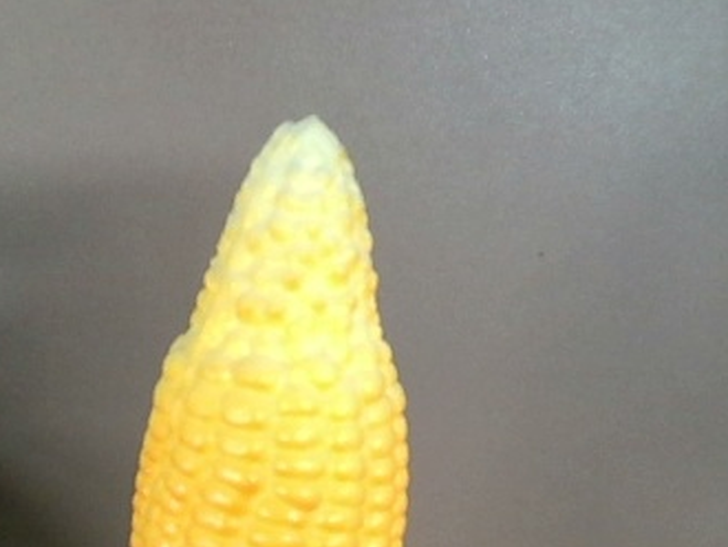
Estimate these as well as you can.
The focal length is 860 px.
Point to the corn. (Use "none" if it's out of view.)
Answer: [272, 481]
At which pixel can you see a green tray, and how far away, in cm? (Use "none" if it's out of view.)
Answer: none
